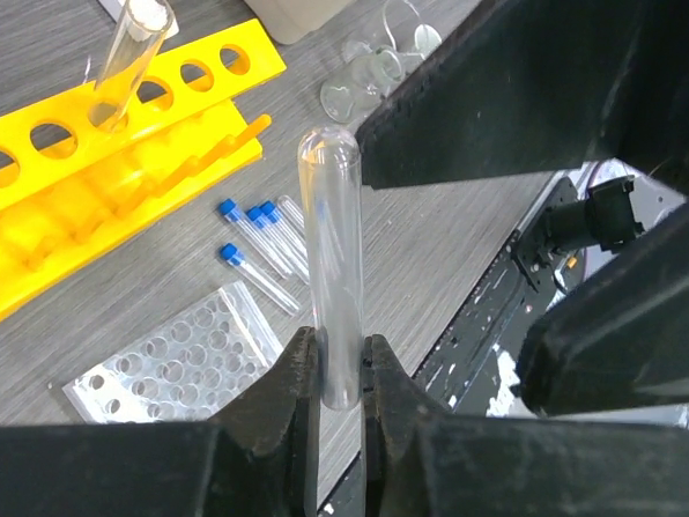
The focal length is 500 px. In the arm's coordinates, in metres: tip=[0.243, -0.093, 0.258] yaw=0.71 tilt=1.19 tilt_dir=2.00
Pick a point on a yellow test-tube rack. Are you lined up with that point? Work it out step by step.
Yellow test-tube rack: at (13, 226)
Going straight down, the gripper lands at: (141, 372)
Offset right in the image ≈ -0.087 m
Offset up in the image ≈ 0.084 m
Image right, in the arm's axes = (cos(yaw), sin(yaw)) = (cos(0.71), sin(0.71)) = (0.758, 0.652)
Image up, in the arm's axes = (-sin(yaw), cos(yaw)) = (-0.652, 0.758)
Move = offset right × image right + offset up × image up = -0.087 × (0.758, 0.652) + 0.084 × (-0.652, 0.758) = (-0.121, 0.007) m
Goal = tip + move = (0.243, -0.093) + (-0.121, 0.007) = (0.122, -0.086) m
Length of the move = √((-0.121)² + 0.007²) = 0.121 m
Lined up (within 0.02 m)? 0.121 ≥ 0.02, so no
